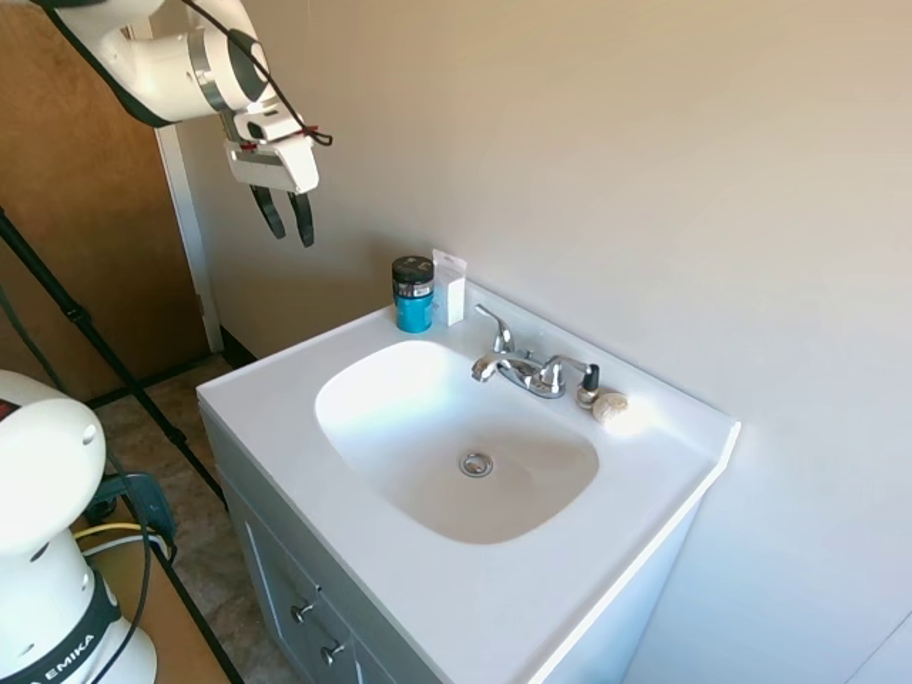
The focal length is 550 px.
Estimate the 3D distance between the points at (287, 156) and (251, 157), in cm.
11.5
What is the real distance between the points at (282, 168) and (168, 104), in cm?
16.3
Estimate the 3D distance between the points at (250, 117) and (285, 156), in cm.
7.2
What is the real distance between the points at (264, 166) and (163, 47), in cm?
20.4
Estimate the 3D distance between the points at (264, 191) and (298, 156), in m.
0.152
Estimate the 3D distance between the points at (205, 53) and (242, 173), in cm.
25.2
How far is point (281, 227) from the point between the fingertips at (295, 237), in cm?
4.2
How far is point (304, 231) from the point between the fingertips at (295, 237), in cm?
5.6
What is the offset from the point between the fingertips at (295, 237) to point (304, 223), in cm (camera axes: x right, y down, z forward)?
3.0, -1.2, -5.6
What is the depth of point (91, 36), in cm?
53.3
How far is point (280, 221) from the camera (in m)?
0.935
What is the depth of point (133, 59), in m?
0.635
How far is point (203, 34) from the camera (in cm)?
65.4
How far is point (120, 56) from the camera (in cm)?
59.4
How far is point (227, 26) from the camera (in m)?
0.663
